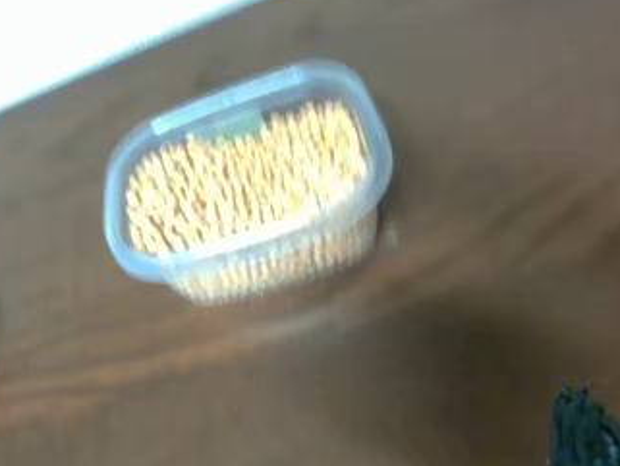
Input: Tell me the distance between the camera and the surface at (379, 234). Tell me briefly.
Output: Estimated at 15.1 inches.
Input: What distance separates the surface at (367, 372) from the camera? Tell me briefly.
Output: The depth is 13.2 inches.
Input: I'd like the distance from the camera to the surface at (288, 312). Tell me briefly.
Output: 14.4 inches, roughly.
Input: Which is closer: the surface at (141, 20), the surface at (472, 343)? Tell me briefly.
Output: The surface at (472, 343) sits closer.
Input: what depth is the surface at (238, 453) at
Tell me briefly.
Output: Approximately 12.7 inches.
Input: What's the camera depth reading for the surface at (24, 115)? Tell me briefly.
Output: I'd say 22.5 inches.
